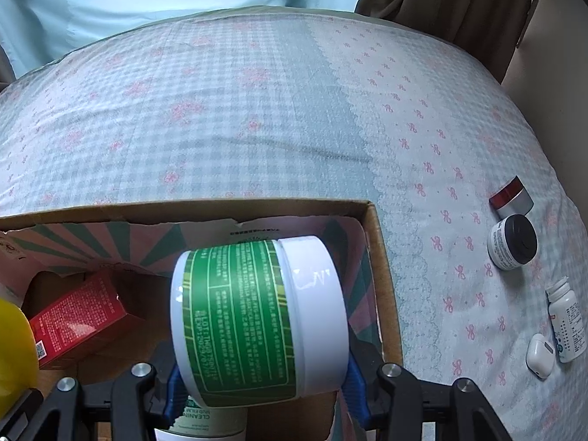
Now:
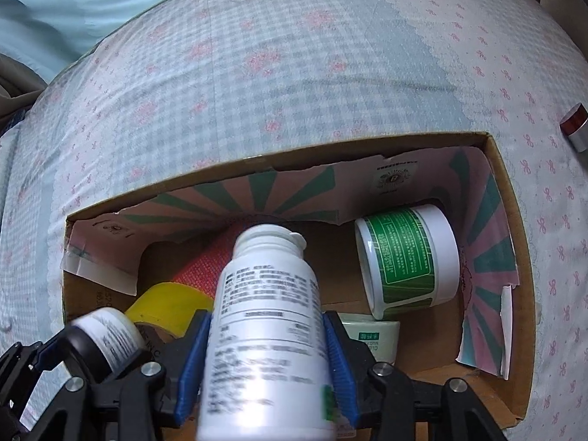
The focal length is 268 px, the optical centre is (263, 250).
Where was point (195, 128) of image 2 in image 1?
[105, 166]
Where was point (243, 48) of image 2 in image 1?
[175, 94]
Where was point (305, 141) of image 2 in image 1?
[196, 197]
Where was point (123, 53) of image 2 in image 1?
[79, 73]
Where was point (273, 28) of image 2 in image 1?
[209, 79]
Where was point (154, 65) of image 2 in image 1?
[97, 93]
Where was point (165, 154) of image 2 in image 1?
[74, 185]
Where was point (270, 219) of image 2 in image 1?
[139, 270]
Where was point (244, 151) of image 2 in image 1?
[139, 198]
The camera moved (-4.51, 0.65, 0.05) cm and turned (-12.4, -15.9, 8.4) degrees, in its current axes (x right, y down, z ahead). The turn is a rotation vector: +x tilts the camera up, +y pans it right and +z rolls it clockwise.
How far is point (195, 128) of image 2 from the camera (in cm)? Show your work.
Same point in image 1: (105, 166)
Lens distortion: too large to triangulate
Depth by eye ≈ 27.0 cm
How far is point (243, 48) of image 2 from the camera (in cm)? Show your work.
Same point in image 1: (175, 94)
Lens distortion: too large to triangulate
Depth by eye ≈ 26.7 cm
